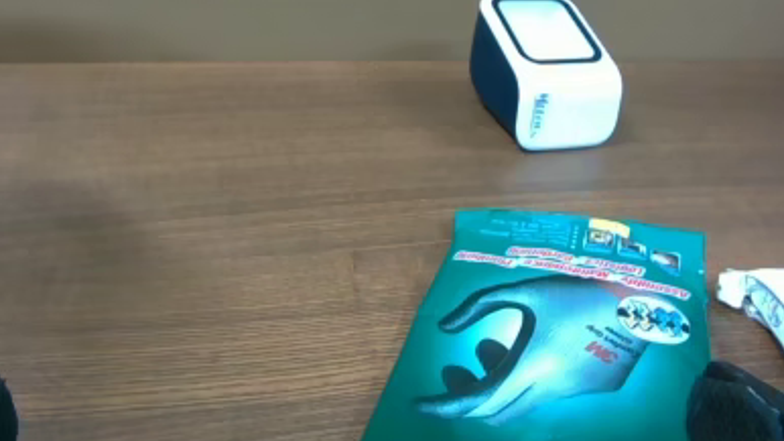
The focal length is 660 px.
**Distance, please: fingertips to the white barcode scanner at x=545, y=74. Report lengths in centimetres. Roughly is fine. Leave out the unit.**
42

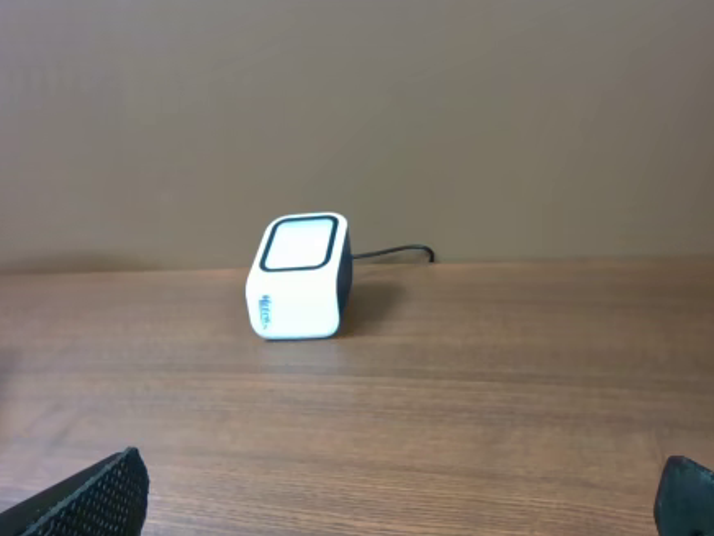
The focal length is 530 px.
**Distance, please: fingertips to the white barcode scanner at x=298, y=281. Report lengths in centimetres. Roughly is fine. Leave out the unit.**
42

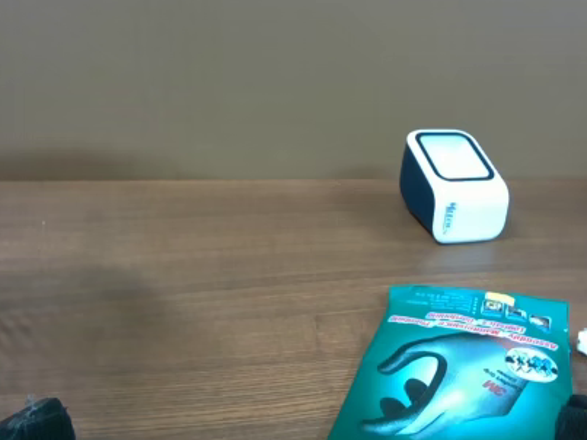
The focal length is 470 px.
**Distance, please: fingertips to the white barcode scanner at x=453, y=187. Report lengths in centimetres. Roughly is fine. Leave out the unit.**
42

